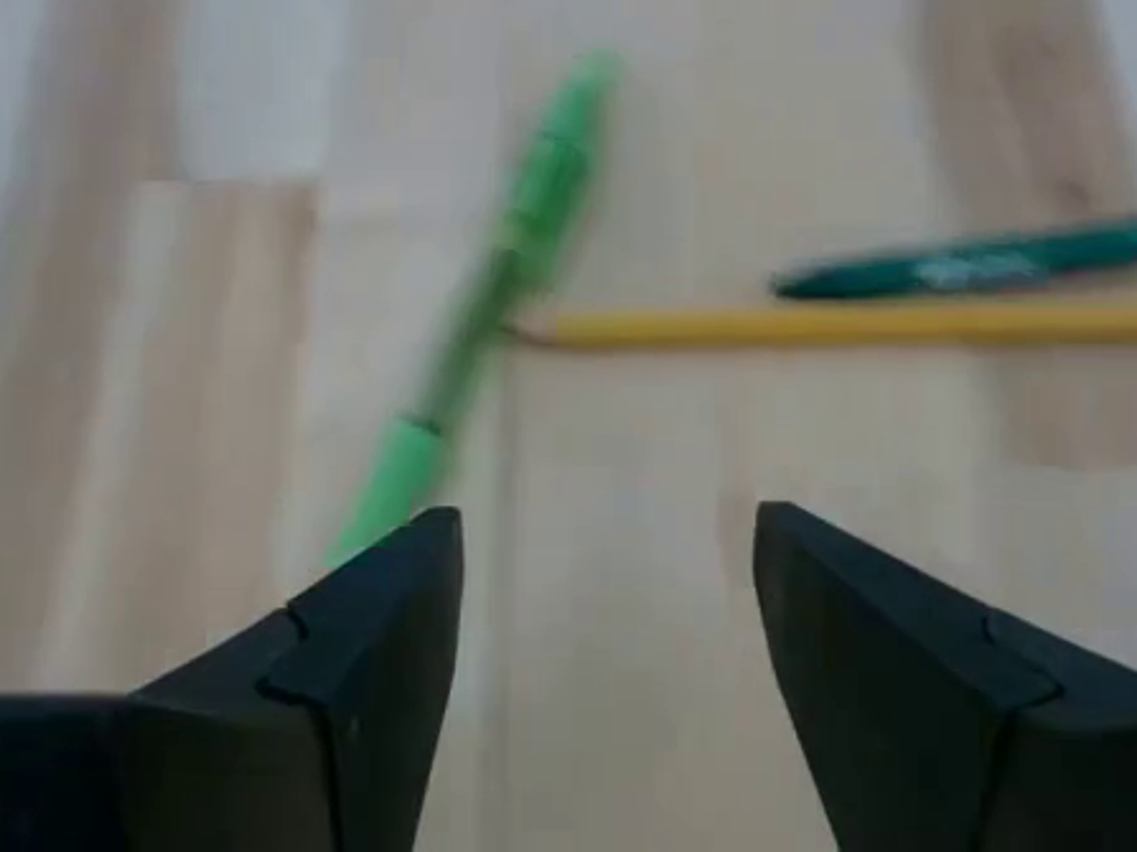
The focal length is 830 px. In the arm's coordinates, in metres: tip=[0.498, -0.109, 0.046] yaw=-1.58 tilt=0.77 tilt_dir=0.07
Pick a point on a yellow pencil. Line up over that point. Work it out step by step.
Yellow pencil: pixel (1021, 321)
Where the gripper would land: (614, 607)
Error right in the image ≈ 0.082 m
Error up in the image ≈ 0.052 m
Image right, in the arm's axes = (cos(yaw), sin(yaw)) = (cos(-1.58), sin(-1.58)) = (-0.009, -1.000)
Image up, in the arm's axes = (-sin(yaw), cos(yaw)) = (1.000, -0.009)
Move = error right × image right + error up × image up = 0.082 × (-0.009, -1.000) + 0.052 × (1.000, -0.009) = (0.051, -0.082) m
Goal = tip + move = (0.498, -0.109) + (0.051, -0.082) = (0.549, -0.191) m
Length of the move = √(0.051² + (-0.082)²) = 0.097 m
Lined up already (within 0.02 m)? 0.097 ≥ 0.02, so no
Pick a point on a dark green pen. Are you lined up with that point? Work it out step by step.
Dark green pen: pixel (998, 263)
Where the gripper would land: (614, 607)
Error right in the image ≈ 0.078 m
Error up in the image ≈ 0.064 m
Image right, in the arm's axes = (cos(yaw), sin(yaw)) = (cos(-1.58), sin(-1.58)) = (-0.009, -1.000)
Image up, in the arm's axes = (-sin(yaw), cos(yaw)) = (1.000, -0.009)
Move = error right × image right + error up × image up = 0.078 × (-0.009, -1.000) + 0.064 × (1.000, -0.009) = (0.063, -0.079) m
Goal = tip + move = (0.498, -0.109) + (0.063, -0.079) = (0.561, -0.188) m
Length of the move = √(0.063² + (-0.079)²) = 0.101 m
Lined up (within 0.02 m)? 0.101 ≥ 0.02, so no
